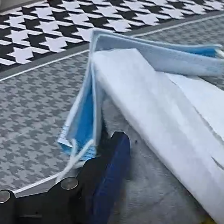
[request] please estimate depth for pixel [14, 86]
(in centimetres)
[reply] About 19.9 centimetres.
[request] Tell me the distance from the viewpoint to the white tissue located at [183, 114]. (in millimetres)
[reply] About 122 millimetres.
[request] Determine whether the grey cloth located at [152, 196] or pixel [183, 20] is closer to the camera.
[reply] The grey cloth located at [152, 196].
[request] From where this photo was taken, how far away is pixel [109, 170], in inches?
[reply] About 3.6 inches.
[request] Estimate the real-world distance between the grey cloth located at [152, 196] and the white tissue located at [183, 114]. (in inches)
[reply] About 1.8 inches.
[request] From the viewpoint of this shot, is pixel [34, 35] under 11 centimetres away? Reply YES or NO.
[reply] NO.
